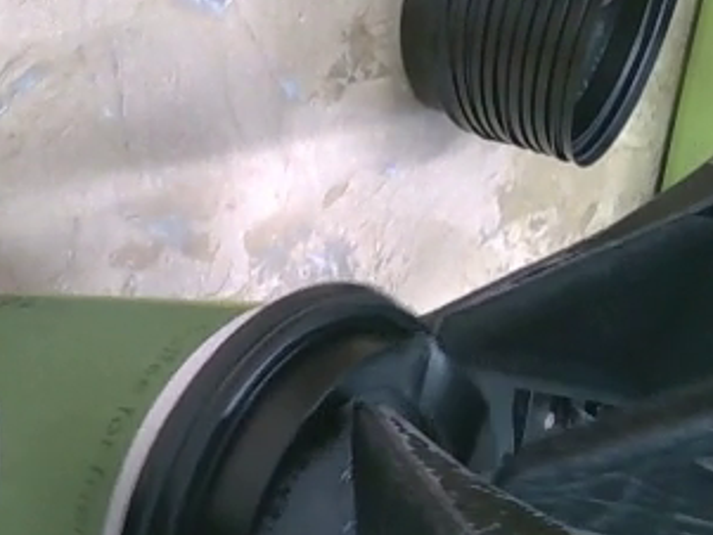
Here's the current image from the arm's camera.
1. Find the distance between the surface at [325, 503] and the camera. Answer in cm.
approx. 15.0 cm
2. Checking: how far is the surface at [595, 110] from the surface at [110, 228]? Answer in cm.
approx. 19.2 cm
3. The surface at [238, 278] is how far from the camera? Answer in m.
approx. 0.299 m
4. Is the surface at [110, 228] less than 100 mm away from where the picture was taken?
no
